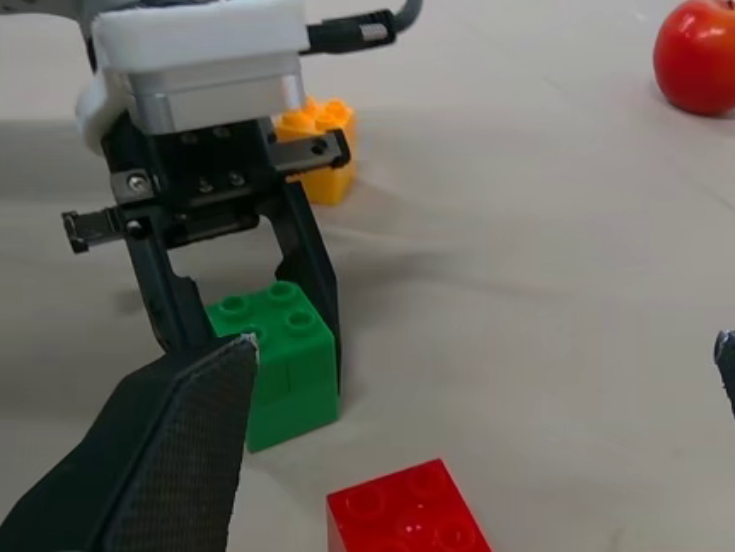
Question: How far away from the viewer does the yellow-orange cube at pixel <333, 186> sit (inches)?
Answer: The camera is 12.2 inches from the yellow-orange cube at pixel <333, 186>.

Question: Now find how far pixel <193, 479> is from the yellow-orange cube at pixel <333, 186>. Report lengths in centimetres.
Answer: Estimated: 24.2 centimetres.

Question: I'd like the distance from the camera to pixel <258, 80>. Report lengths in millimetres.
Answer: Maybe 173 millimetres.

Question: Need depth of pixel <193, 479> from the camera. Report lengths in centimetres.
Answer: Close to 7.7 centimetres.

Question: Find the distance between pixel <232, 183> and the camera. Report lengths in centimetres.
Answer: Around 22.3 centimetres.

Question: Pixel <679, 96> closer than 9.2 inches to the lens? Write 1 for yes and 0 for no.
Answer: 0

